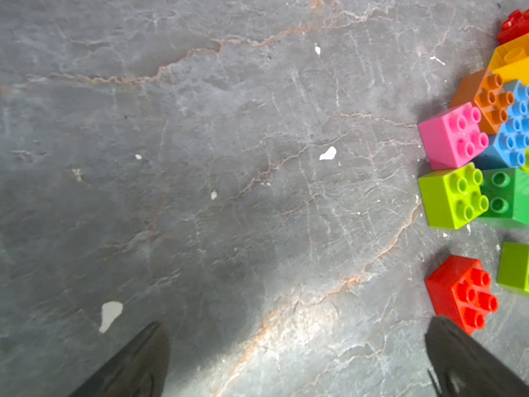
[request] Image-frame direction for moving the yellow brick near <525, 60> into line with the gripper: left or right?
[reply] left
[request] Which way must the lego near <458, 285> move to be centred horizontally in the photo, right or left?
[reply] left
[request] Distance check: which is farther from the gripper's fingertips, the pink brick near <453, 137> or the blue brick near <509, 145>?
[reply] the blue brick
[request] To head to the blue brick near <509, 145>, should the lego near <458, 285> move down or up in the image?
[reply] up
